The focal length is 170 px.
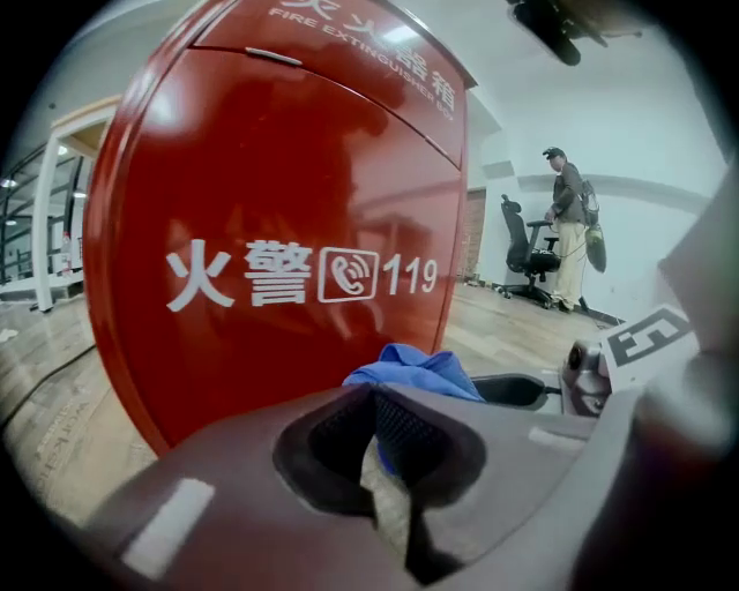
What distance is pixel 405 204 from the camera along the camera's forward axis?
0.450 feet

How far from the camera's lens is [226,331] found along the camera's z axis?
80 millimetres

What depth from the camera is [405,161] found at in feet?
0.413

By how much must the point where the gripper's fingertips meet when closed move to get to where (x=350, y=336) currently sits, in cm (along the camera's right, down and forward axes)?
(-2.3, -2.3, 2.4)

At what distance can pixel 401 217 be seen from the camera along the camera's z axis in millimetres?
138

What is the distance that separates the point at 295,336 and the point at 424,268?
0.441ft

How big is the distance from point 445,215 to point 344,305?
0.151 meters

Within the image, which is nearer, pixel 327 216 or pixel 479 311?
pixel 327 216

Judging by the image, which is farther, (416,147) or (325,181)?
(416,147)

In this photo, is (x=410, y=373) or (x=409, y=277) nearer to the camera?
(x=410, y=373)

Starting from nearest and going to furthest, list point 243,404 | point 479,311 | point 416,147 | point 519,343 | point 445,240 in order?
point 243,404, point 416,147, point 445,240, point 519,343, point 479,311

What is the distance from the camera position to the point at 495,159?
152.7 cm

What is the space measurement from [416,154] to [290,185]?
121 millimetres

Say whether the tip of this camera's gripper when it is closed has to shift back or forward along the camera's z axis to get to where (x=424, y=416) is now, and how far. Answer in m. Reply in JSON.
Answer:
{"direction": "back", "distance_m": 0.045}

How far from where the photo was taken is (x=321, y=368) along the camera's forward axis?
0.408 ft

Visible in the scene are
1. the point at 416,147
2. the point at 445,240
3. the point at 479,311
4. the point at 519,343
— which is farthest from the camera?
the point at 479,311

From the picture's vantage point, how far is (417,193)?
0.468ft

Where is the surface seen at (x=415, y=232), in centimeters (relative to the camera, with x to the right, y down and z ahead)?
(4.2, -6.0, 15.2)

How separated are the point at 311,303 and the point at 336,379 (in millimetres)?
71

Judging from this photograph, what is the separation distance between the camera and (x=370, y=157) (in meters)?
0.106

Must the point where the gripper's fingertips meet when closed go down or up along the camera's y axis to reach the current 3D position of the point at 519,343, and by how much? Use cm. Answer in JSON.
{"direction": "down", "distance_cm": 9.2}

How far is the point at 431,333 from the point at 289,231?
0.196 metres

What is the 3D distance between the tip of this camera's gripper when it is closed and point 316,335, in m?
0.052

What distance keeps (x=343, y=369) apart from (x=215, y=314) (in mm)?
101

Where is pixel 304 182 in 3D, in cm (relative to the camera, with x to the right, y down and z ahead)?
(-3.8, -6.7, 8.7)

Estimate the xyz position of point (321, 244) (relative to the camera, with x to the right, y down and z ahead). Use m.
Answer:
(-0.030, -0.033, 0.103)

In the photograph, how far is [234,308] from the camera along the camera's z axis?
0.265 ft
